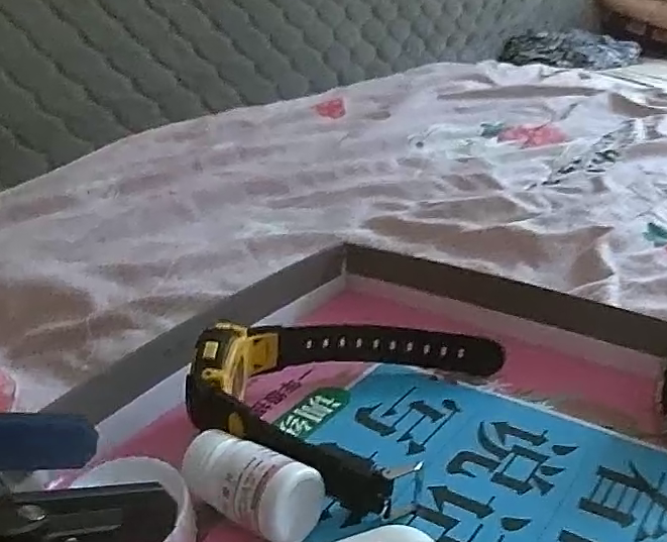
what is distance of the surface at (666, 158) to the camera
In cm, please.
55.7 cm

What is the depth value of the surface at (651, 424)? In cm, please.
22.6 cm

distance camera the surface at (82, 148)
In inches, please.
28.5 in

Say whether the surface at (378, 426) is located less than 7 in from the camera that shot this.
Nope

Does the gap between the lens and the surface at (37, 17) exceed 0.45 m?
Yep

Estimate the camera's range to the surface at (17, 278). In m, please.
0.387 m

